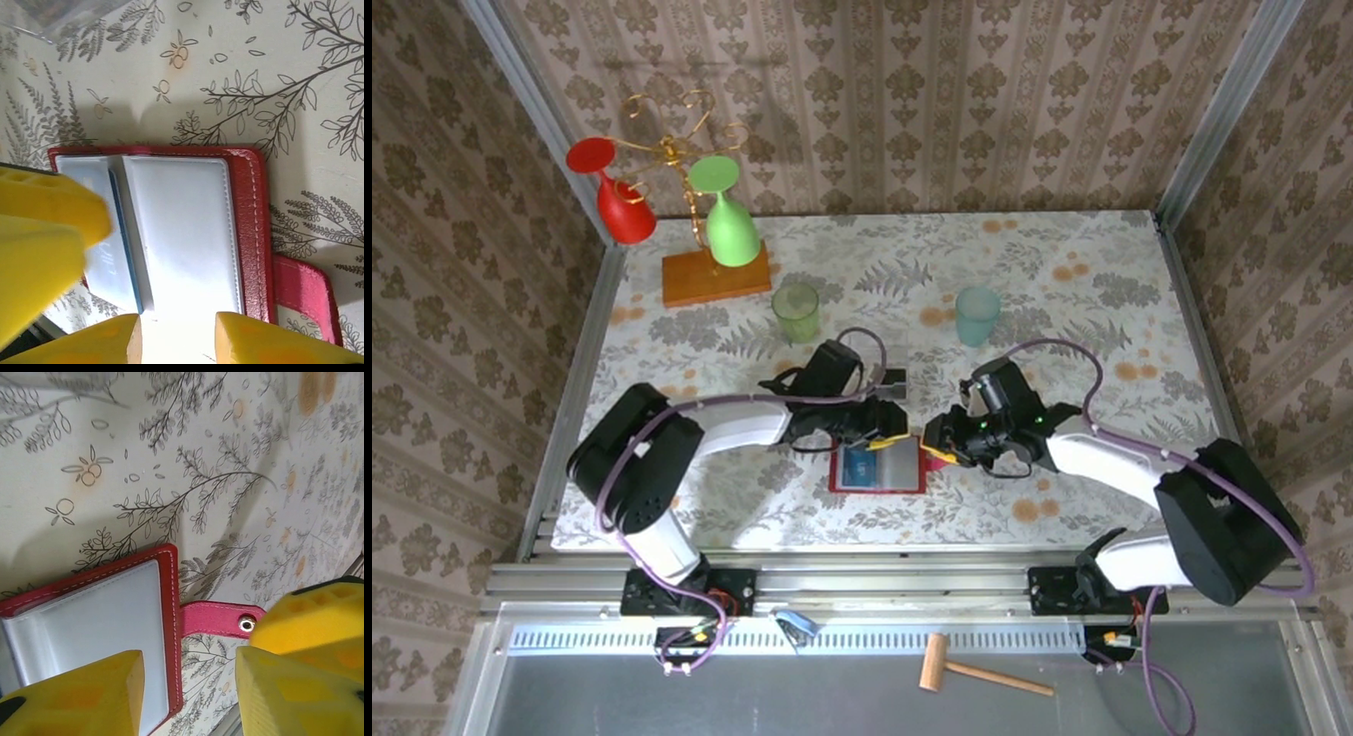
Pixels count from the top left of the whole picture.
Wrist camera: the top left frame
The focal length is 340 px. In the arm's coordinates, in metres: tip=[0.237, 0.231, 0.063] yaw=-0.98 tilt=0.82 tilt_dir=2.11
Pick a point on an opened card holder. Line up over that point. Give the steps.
Opened card holder: at (250, 210)
Going straight down, the gripper lands at: (269, 263)
Error right in the image ≈ -0.009 m
Error up in the image ≈ 0.019 m
Image right, in the arm's axes = (cos(yaw), sin(yaw)) = (cos(-0.98), sin(-0.98)) = (0.557, -0.830)
Image up, in the arm's axes = (-sin(yaw), cos(yaw)) = (0.830, 0.557)
Move = error right × image right + error up × image up = -0.009 × (0.557, -0.830) + 0.019 × (0.830, 0.557) = (0.011, 0.018) m
Goal = tip + move = (0.237, 0.231) + (0.011, 0.018) = (0.248, 0.249) m
Length of the move = √(0.011² + 0.018²) = 0.021 m
Lined up before moving (within 0.02 m)? 0.021 ≥ 0.02, so no
